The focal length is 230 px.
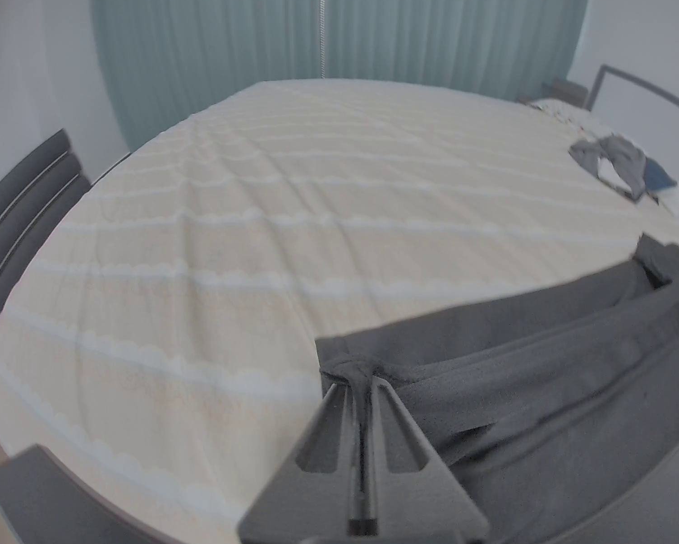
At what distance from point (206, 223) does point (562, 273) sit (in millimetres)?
368

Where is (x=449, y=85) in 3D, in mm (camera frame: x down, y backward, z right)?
(-1156, -1096, 663)

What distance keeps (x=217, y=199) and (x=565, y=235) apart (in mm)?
422

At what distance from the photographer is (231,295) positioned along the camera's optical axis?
172 mm

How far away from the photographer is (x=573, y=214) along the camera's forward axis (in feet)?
0.772

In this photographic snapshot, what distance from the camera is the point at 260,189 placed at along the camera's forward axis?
0.261m

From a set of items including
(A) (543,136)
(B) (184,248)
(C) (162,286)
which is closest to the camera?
(C) (162,286)

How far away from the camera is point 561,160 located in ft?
1.228

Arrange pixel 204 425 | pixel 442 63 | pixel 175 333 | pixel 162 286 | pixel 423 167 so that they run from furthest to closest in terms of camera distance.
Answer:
1. pixel 442 63
2. pixel 423 167
3. pixel 162 286
4. pixel 175 333
5. pixel 204 425

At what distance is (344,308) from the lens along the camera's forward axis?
0.164m

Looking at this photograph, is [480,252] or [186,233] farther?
[186,233]

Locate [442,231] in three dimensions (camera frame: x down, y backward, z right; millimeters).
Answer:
(-39, -212, 99)

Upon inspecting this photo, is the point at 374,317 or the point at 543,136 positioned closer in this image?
the point at 374,317

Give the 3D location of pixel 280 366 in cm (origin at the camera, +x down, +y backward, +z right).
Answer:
(5.9, -14.0, -3.7)

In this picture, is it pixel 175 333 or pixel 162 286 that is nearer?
pixel 175 333

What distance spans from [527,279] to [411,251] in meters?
0.112

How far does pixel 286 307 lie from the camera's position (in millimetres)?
165

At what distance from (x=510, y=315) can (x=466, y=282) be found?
4.4 centimetres

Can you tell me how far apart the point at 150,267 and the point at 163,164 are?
27.5 cm

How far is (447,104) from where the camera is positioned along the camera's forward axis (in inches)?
24.30

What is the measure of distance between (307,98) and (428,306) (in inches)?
28.32

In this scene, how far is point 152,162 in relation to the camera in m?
0.353

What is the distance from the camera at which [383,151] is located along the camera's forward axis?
1.070 ft
